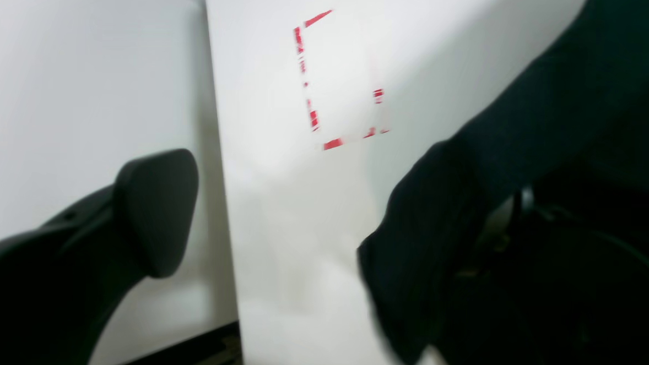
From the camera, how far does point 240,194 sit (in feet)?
1.307

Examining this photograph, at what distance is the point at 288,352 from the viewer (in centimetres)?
32.6

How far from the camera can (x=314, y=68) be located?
13.94 inches

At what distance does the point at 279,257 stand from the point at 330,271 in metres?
0.071

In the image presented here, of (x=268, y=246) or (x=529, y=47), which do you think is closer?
(x=529, y=47)

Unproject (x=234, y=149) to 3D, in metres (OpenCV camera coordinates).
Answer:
(-0.125, -0.046, 0.415)

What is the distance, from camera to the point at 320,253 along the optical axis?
12.65 inches

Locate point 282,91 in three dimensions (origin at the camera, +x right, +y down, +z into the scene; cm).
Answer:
(-5.4, -11.5, 37.9)

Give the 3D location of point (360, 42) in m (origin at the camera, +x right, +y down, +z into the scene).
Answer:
(0.038, -0.150, 0.322)

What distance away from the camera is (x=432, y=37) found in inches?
10.96

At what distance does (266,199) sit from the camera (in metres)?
0.372

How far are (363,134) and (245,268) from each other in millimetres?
221

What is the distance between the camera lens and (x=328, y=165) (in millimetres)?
329

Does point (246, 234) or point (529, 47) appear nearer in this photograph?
point (529, 47)

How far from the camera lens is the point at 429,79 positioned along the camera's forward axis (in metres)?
0.277

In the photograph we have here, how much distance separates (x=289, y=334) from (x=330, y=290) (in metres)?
0.075

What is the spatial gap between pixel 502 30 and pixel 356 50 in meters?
0.137

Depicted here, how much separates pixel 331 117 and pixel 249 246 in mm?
190

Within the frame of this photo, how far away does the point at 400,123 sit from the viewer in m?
0.289

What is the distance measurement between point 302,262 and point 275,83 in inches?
8.94

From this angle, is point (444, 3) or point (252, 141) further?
point (252, 141)
